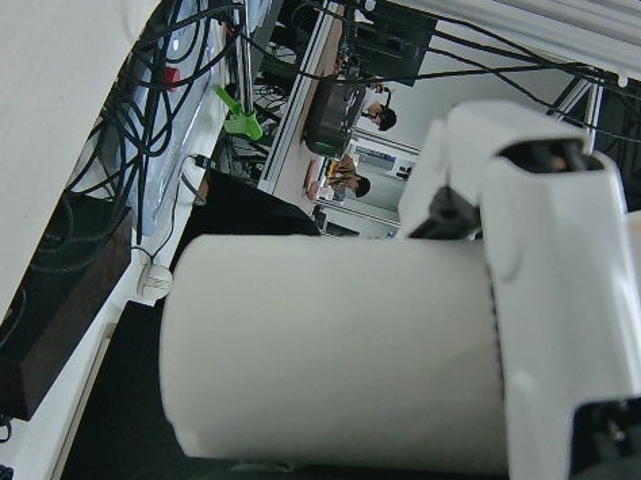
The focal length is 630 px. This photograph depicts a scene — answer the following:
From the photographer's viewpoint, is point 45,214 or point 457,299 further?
point 45,214

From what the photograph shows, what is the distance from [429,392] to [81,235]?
55.3cm

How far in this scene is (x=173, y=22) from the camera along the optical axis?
632 mm

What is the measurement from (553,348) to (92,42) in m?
0.46

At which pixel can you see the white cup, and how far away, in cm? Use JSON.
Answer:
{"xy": [336, 356], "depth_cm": 10.5}

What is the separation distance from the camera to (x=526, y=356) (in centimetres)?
7.9

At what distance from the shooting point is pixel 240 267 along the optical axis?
118 millimetres

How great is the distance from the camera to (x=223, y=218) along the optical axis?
4.626ft

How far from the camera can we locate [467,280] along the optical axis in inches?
4.32

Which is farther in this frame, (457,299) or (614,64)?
(614,64)

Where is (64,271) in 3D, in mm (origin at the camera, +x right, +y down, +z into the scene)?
(-224, 28, 558)

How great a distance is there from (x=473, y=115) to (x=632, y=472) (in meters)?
0.06

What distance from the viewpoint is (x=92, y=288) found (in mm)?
624

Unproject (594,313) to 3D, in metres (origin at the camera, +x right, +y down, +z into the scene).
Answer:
(0.033, 0.009, 0.074)

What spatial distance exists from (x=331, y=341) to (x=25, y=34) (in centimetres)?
35.1

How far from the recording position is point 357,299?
0.358 ft

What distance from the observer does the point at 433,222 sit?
11.9 cm

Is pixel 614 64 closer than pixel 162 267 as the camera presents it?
Yes
